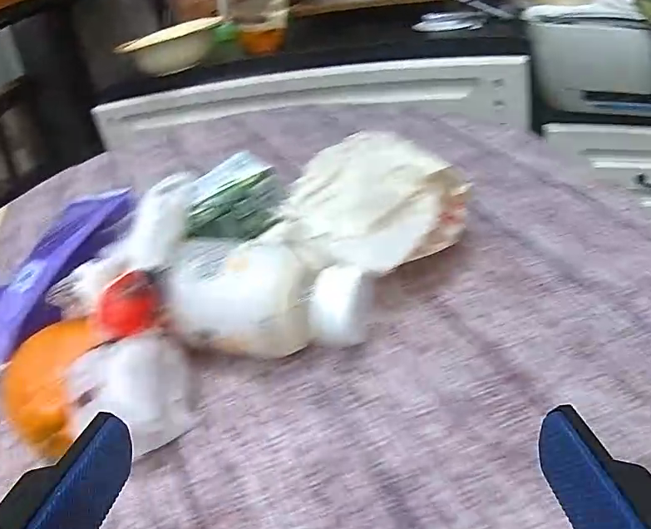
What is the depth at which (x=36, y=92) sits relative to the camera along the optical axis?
51.40 inches

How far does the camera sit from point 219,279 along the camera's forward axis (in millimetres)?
252

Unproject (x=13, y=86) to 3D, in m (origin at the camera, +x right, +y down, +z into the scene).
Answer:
(-0.937, -0.533, 1.260)

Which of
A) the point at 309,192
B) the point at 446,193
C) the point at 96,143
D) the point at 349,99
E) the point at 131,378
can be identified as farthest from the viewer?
the point at 96,143

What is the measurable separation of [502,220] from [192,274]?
0.709 ft

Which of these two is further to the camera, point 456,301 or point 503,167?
point 503,167

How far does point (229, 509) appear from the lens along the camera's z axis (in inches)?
8.11

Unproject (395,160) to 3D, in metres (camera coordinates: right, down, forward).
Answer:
(0.041, -0.061, 0.294)

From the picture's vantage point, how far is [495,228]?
13.37 inches

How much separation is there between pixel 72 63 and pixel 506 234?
1373mm

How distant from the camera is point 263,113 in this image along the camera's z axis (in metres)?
0.628

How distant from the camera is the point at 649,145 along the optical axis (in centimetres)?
66.2

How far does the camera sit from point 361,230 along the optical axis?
29.5 cm

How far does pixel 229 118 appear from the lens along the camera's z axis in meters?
0.637

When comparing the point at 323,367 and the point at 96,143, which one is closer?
the point at 323,367

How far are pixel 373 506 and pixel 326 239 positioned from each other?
15.9cm

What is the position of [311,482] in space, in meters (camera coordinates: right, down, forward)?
(-0.007, 0.096, 0.211)

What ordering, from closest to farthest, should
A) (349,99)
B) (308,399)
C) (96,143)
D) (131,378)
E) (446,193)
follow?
(131,378)
(308,399)
(446,193)
(349,99)
(96,143)

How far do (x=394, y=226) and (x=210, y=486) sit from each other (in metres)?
0.168

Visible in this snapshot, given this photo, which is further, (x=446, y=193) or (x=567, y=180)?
(x=567, y=180)

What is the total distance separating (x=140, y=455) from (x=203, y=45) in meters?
0.763

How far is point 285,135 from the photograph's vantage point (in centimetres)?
55.0

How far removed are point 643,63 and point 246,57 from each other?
1.999 ft
